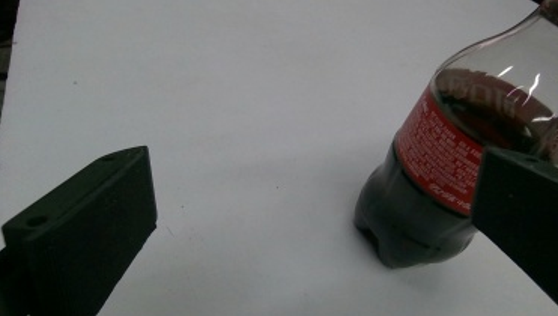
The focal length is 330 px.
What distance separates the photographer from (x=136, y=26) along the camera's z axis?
29.0cm

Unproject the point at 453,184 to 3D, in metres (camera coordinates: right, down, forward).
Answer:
(0.076, 0.012, 0.140)

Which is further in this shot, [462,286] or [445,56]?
[445,56]

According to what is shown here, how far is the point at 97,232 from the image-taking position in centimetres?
6.8

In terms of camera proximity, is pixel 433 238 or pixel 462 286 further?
pixel 462 286

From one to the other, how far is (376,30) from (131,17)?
26.3cm

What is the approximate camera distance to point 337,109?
270 mm

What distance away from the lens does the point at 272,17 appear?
35.0cm

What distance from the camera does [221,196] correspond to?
196 mm

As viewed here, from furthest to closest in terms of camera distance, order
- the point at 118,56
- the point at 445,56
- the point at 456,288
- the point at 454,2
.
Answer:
the point at 454,2 → the point at 445,56 → the point at 118,56 → the point at 456,288

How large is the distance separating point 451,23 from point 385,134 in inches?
11.48

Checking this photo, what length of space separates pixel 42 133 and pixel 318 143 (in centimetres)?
17.5

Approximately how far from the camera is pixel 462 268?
0.193 metres

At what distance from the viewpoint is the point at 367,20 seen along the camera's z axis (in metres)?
0.393

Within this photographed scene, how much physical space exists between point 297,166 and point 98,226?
6.36 inches

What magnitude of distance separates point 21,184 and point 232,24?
0.225 m

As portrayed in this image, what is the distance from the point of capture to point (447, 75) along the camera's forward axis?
0.139 meters

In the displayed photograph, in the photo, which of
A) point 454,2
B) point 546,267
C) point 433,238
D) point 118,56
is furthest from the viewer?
point 454,2

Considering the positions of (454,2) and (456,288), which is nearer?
(456,288)

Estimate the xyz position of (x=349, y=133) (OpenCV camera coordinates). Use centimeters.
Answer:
(5.6, -1.9, 25.3)

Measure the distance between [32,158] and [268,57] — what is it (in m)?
0.194

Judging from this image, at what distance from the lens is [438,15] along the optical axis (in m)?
0.448

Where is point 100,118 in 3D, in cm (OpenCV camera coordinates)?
(-11.6, -2.6, 21.6)
